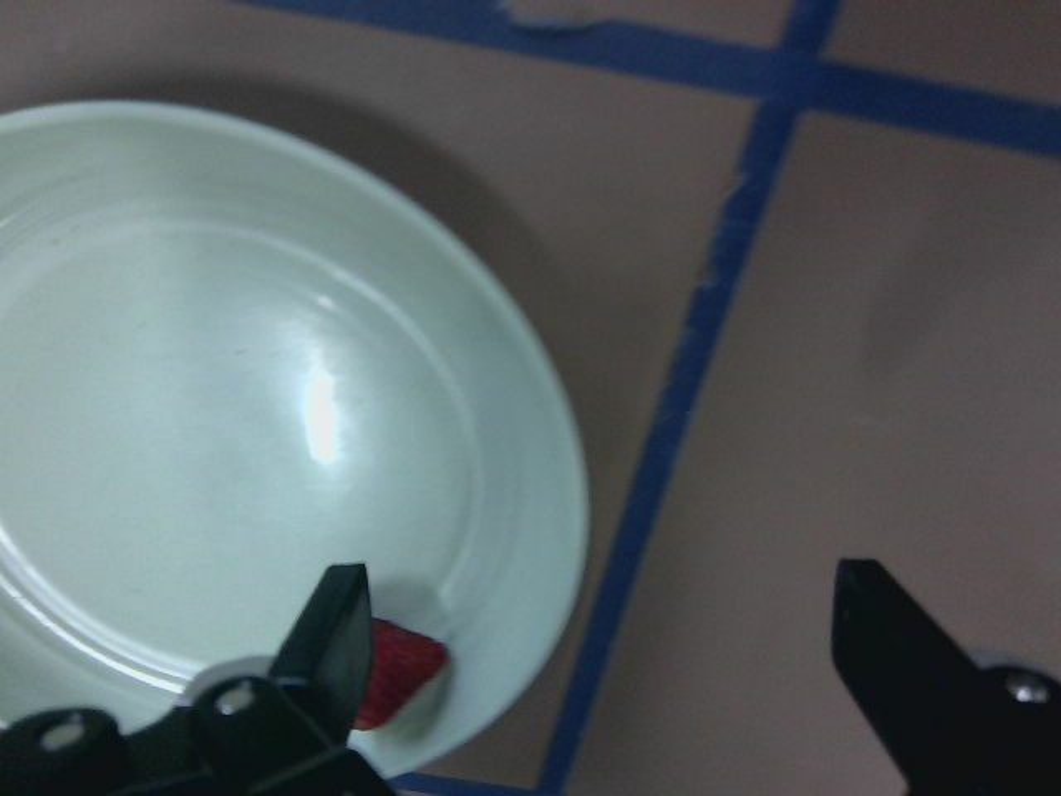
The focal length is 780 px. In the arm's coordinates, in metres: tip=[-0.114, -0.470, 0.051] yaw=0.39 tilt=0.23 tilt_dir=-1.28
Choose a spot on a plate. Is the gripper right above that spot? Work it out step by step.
Plate: pixel (271, 380)
Where the gripper would land: (595, 453)
Gap right in the image ≈ -0.082 m
Gap up in the image ≈ 0.024 m
Image right, in the arm's axes = (cos(yaw), sin(yaw)) = (cos(0.39), sin(0.39)) = (0.925, 0.380)
Image up, in the arm's axes = (-sin(yaw), cos(yaw)) = (-0.380, 0.925)
Move = gap right × image right + gap up × image up = -0.082 × (0.925, 0.380) + 0.024 × (-0.380, 0.925) = (-0.085, -0.009) m
Target = tip + move = (-0.114, -0.470) + (-0.085, -0.009) = (-0.199, -0.479) m
Distance to move = √((-0.085)² + (-0.009)²) = 0.085 m
Lined up (within 0.02 m)? 0.085 ≥ 0.02, so no
